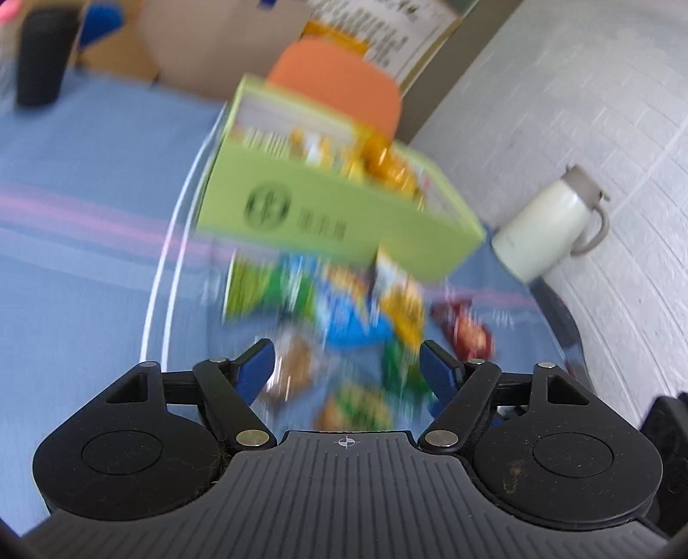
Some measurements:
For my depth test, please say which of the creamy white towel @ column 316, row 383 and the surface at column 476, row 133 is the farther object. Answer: no creamy white towel in view
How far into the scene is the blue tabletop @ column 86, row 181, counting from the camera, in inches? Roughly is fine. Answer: 8
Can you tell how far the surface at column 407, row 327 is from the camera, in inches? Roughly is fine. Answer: 11
